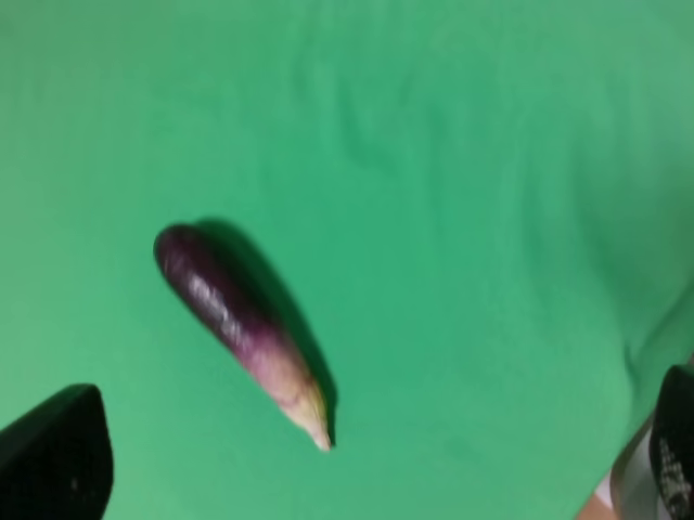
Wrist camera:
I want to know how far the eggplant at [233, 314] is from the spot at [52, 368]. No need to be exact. 15 cm
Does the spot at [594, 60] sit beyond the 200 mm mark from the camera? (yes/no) yes
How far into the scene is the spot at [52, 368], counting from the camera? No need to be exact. 45 cm
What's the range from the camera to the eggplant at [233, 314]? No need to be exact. 39 cm
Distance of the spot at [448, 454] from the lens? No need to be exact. 40 cm
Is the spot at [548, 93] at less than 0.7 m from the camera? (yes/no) yes
